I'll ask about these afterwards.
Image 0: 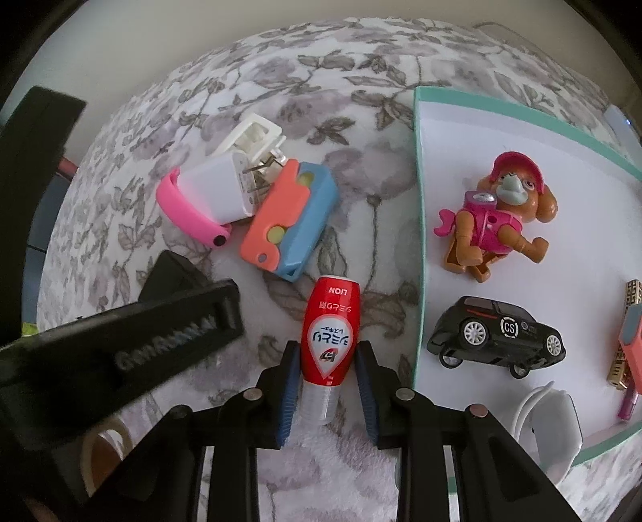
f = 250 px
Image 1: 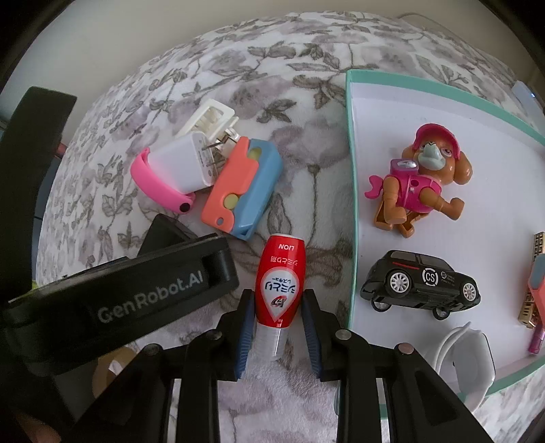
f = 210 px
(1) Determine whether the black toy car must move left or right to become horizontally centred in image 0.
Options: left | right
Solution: left
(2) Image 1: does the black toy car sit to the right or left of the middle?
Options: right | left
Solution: right
